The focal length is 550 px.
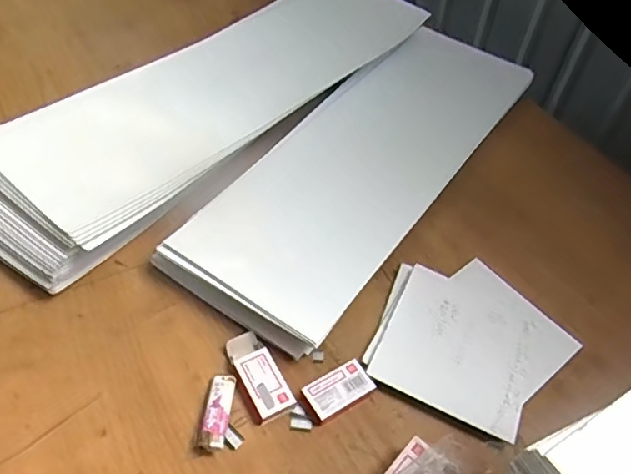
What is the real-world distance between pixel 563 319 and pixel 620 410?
1.083ft

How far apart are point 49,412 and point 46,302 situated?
0.131 meters

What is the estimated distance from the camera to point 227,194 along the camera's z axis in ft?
2.260

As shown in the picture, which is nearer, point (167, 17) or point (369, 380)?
point (369, 380)

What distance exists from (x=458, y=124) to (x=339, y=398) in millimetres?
488

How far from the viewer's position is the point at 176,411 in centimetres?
53.1

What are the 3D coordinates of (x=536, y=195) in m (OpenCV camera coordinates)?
(0.323, -0.060, 0.798)

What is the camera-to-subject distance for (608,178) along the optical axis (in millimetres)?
870

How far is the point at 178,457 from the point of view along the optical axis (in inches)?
19.94

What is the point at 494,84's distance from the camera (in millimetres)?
872

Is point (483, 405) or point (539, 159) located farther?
point (539, 159)

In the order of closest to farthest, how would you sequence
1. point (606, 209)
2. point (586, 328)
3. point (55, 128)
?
point (586, 328) < point (55, 128) < point (606, 209)

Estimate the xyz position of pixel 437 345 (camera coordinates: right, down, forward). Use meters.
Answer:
(0.133, 0.119, 0.595)

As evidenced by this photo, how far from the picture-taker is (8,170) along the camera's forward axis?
667mm

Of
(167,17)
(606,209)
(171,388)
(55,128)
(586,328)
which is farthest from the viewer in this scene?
(167,17)

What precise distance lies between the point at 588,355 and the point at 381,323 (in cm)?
23.4

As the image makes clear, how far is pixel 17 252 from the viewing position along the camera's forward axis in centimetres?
60.6

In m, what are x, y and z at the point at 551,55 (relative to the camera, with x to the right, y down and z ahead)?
(0.454, -0.349, 1.051)

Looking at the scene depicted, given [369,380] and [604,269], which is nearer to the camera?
[369,380]

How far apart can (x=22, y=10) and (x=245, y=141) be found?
64.3 centimetres

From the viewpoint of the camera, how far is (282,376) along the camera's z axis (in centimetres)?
55.5

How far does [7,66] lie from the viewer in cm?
86.2

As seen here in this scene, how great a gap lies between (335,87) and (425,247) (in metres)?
0.298
